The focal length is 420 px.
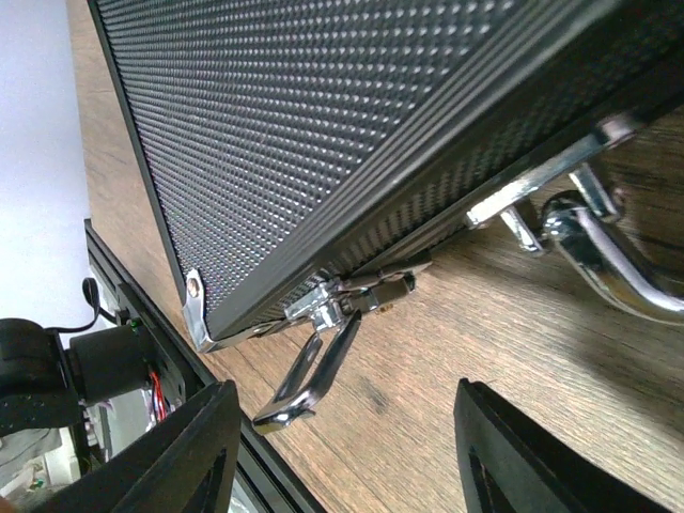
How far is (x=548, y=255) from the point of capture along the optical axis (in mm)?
106

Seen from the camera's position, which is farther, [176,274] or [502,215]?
[176,274]

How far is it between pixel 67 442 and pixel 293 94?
1.520m

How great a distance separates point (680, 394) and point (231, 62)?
12.1cm

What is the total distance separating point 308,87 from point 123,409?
67.9cm

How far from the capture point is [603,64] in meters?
0.048

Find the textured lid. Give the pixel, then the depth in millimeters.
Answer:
[321,118], 71 millimeters

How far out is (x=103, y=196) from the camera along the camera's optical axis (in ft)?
1.583

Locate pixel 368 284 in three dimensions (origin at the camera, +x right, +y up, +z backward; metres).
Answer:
(0.007, -0.007, -0.104)

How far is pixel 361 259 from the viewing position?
3.64 inches

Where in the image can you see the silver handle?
(604,252)

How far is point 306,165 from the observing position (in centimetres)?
7.6

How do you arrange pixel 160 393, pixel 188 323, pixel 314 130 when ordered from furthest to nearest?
1. pixel 160 393
2. pixel 188 323
3. pixel 314 130

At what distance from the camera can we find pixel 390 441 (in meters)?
0.165

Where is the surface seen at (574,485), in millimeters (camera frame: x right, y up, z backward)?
(30, -29, -53)

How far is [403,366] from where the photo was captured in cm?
15.3

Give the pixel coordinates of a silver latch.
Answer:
(321, 358)

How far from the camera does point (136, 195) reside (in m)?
0.379

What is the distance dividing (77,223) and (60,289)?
0.342 feet

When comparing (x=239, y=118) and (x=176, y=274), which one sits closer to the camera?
(x=239, y=118)
